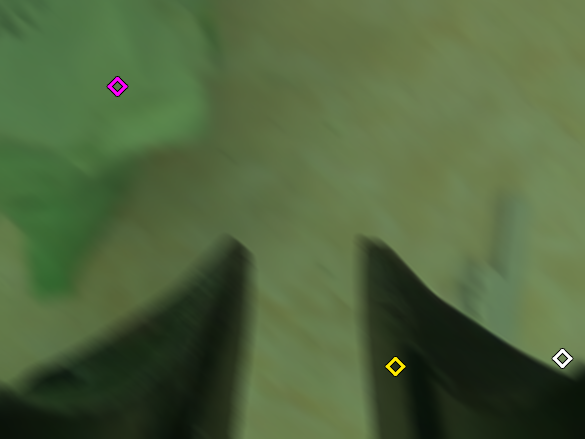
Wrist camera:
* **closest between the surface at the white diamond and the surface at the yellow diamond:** The surface at the yellow diamond
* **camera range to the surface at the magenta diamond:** 168 mm
